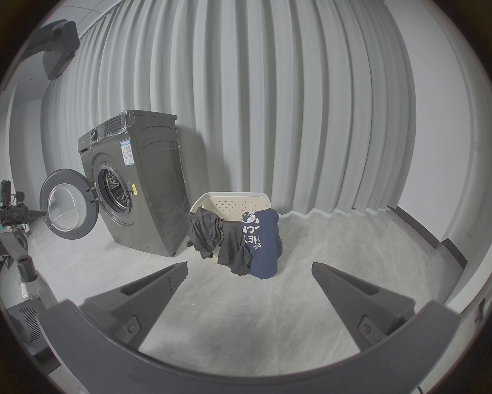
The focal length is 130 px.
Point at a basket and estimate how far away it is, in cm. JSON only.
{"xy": [229, 205], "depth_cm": 80.9}
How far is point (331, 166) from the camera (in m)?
0.98
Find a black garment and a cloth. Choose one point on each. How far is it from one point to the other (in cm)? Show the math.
Black garment: pixel (234, 255), depth: about 57.6 cm
Cloth: pixel (260, 229), depth: about 52.8 cm
Difference in the image plane: about 17.4 cm
Depth difference = 57.6 - 52.8 = 4.8 cm
Total distance = sqrt(difference in the image plane^2 + depth difference^2) = sqrt(17.4^2 + 4.8^2) = 18.0 cm
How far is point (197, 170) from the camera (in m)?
1.05
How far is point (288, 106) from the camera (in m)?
0.79
